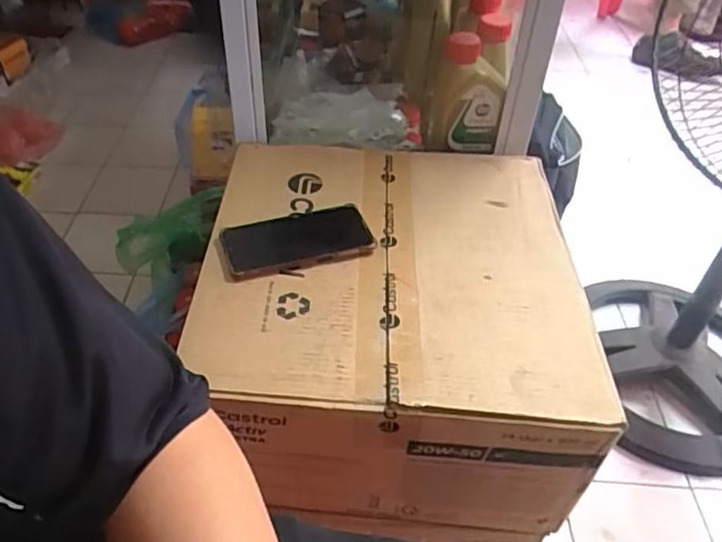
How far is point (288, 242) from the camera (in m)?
0.68
